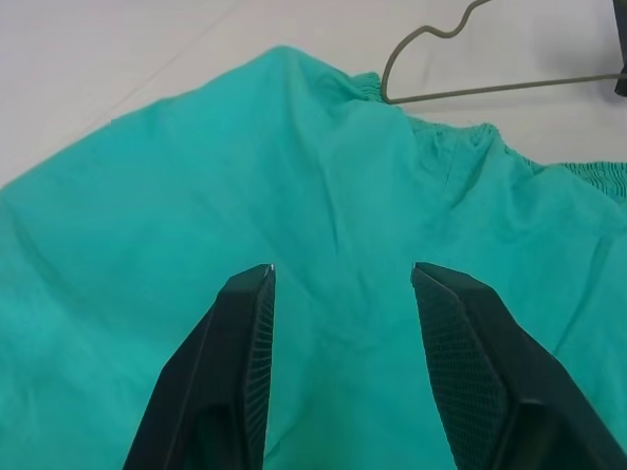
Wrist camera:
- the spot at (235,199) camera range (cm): 21.8
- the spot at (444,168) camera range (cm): 23.8
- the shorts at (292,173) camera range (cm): 22.2
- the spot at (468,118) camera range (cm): 32.5
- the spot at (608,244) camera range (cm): 21.9
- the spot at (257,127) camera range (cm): 24.3
